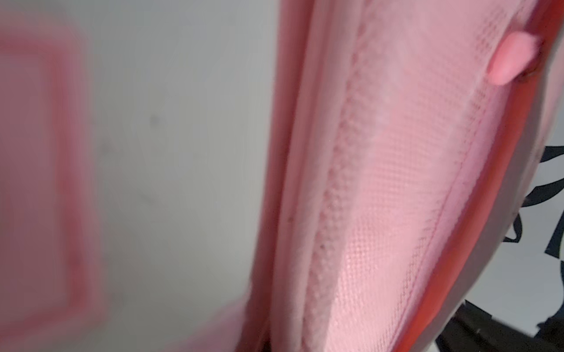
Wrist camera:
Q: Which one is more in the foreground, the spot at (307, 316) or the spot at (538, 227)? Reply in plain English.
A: The spot at (307, 316) sits closer.
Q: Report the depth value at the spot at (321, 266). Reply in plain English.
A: The camera is 6.7 centimetres from the spot at (321, 266).
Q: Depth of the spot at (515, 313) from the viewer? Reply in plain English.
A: Its depth is about 60.6 centimetres.
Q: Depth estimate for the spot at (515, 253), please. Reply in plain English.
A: Roughly 61.2 centimetres from the viewpoint.
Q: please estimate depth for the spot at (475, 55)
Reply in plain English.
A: That's 7.8 centimetres.
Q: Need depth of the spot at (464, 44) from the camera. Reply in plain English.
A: Depth: 7.2 centimetres.
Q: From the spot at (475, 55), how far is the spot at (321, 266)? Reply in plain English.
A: Estimated: 6.5 centimetres.
